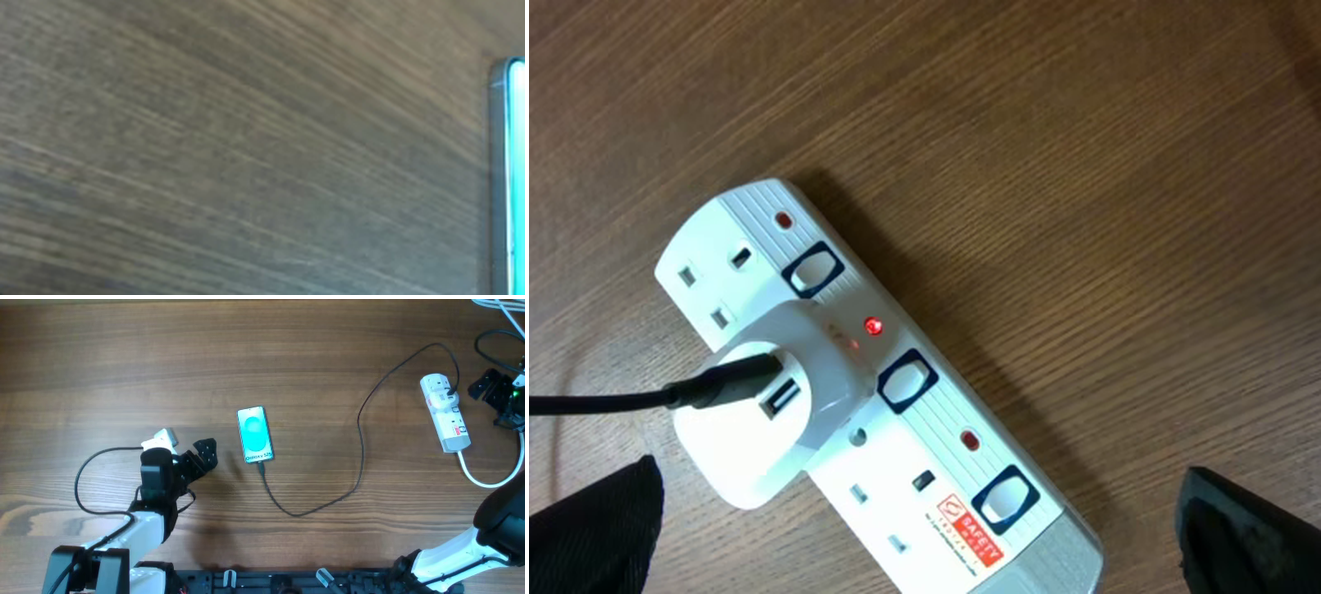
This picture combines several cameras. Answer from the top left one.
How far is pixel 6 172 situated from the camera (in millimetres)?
110

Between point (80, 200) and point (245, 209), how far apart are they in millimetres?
37

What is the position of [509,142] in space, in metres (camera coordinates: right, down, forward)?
(0.083, -0.002, 0.191)

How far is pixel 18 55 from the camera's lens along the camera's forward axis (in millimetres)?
115

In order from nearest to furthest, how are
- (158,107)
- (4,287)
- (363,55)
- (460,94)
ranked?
1. (4,287)
2. (158,107)
3. (363,55)
4. (460,94)

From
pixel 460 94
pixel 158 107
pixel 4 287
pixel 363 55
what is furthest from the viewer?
pixel 460 94

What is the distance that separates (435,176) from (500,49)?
2.57 inches

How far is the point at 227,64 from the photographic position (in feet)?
0.463

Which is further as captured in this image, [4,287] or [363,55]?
[363,55]

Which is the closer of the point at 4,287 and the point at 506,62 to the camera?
the point at 4,287

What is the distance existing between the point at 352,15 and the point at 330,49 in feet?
0.050

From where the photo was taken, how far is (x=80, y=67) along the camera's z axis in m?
0.121

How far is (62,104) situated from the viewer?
4.65 inches

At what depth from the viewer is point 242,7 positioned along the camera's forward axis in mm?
146

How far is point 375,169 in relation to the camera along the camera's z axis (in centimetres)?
16.2

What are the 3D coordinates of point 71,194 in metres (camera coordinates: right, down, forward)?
(-0.036, 0.009, 0.116)

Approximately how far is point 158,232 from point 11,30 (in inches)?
1.93

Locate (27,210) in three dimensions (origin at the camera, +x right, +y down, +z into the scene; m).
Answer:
(-0.043, 0.011, 0.112)

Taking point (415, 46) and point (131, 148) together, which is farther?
point (415, 46)

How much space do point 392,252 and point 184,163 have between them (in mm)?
66

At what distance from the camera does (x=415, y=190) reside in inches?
6.70

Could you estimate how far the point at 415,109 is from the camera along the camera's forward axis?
0.176 metres

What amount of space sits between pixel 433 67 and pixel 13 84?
125 millimetres
